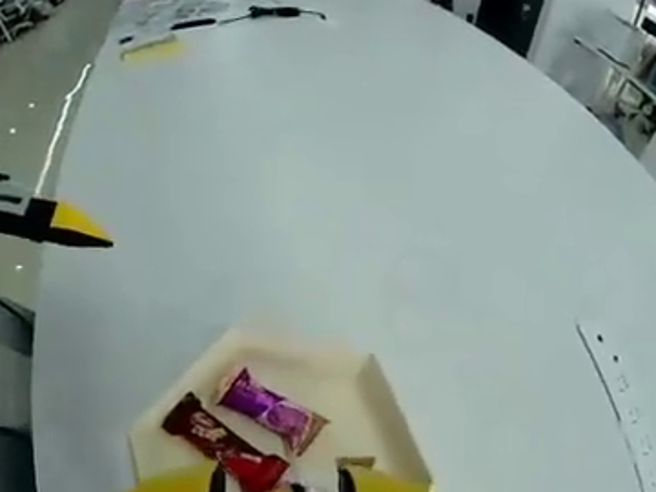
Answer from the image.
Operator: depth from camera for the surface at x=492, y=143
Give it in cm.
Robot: The depth is 59.4 cm.
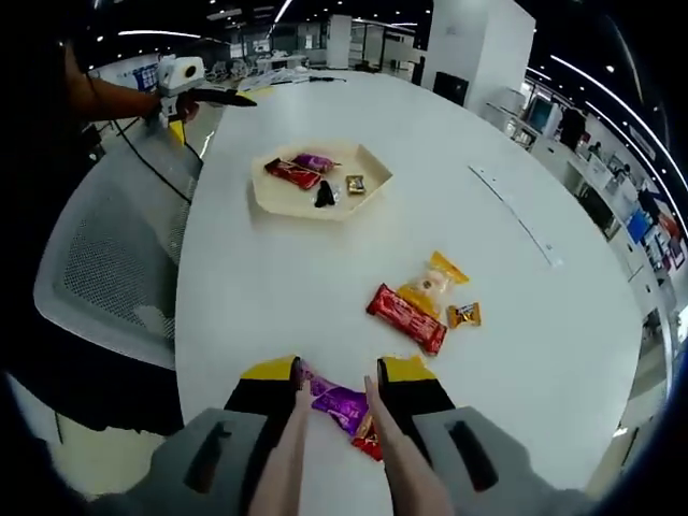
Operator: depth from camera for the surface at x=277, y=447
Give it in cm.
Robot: The depth is 4.5 cm.
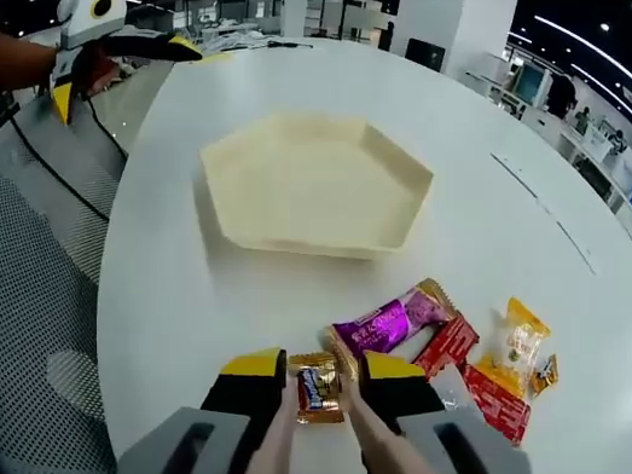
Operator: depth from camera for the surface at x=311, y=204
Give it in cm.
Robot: The depth is 22.2 cm.
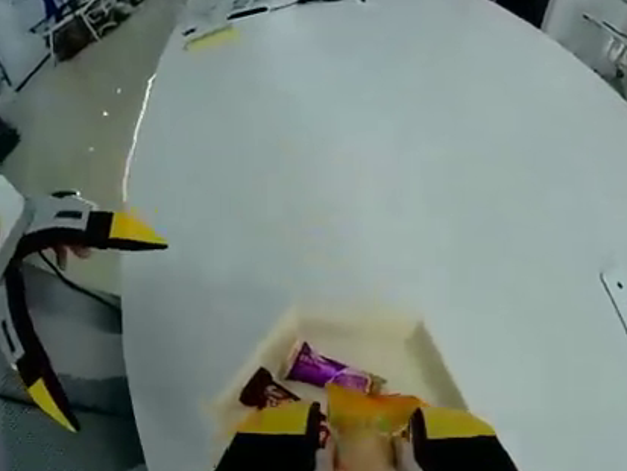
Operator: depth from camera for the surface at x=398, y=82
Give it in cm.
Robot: The depth is 50.2 cm.
